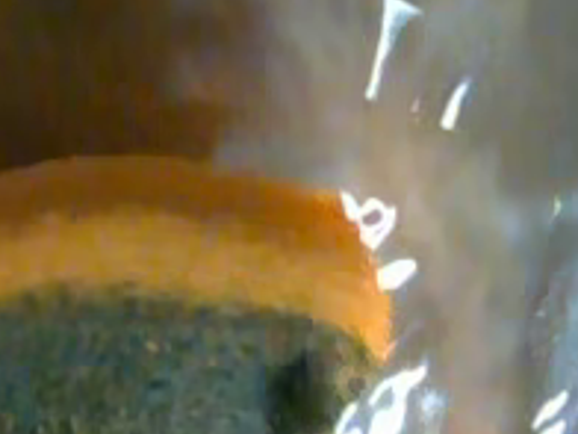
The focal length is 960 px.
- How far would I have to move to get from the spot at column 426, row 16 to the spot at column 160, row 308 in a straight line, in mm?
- Close to 56 mm.
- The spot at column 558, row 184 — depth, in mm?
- It's about 127 mm away.
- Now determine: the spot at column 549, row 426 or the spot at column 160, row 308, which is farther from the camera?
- The spot at column 549, row 426, it's more distant.
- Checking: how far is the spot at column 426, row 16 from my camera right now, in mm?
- Somewhere near 116 mm.
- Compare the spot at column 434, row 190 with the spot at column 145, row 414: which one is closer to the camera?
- The spot at column 145, row 414, it seems.
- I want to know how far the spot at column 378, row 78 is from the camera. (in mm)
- 117 mm from the camera.
